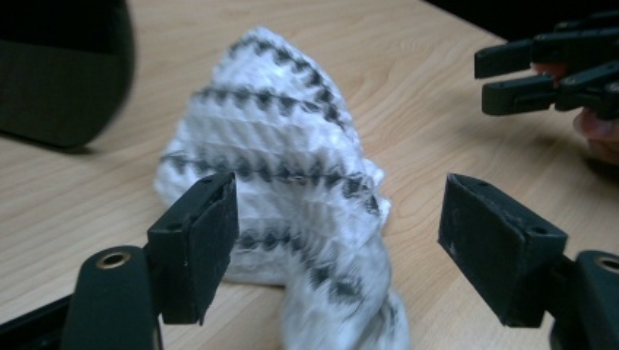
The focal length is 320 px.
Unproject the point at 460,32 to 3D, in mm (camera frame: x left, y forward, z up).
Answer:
(-208, 436, 198)

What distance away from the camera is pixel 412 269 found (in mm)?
174

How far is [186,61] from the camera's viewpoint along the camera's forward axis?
10.68 inches

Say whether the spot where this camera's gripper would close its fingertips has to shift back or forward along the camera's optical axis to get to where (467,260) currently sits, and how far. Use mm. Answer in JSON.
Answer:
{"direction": "back", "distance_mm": 29}

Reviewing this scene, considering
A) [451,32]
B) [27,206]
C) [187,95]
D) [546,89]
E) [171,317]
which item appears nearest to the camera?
[171,317]

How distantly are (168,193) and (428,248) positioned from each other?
0.14m

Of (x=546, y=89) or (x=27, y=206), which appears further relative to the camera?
(x=546, y=89)

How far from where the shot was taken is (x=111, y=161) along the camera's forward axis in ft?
0.62

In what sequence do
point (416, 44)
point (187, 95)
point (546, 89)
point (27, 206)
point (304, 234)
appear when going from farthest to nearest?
point (416, 44) → point (187, 95) → point (546, 89) → point (27, 206) → point (304, 234)

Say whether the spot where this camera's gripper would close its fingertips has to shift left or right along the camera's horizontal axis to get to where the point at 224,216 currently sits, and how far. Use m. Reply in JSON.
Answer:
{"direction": "left", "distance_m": 0.033}

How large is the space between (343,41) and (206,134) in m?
0.27

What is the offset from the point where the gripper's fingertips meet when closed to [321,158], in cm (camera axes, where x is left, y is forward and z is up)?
(0.5, 0.9, 1.4)

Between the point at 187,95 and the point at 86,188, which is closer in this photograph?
the point at 86,188

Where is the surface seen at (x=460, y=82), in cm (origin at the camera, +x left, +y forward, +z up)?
(-16.0, 33.4, 9.9)

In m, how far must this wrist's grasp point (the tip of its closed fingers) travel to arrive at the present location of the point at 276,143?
0.04

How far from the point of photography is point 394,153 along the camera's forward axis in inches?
9.33

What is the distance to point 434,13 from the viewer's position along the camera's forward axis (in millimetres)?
470

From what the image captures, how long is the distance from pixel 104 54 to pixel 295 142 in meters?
0.10

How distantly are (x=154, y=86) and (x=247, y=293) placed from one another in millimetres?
178

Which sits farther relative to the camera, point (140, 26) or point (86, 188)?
point (140, 26)

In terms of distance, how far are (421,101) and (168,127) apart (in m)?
0.22

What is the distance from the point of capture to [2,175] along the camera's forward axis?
16.9cm

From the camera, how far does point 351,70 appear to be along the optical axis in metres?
0.31

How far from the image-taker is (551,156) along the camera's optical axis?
0.27 m

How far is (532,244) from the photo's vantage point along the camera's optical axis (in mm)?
65

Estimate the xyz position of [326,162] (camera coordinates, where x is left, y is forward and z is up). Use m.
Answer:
(-0.006, 0.120, 0.005)

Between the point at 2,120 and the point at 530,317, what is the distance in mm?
254
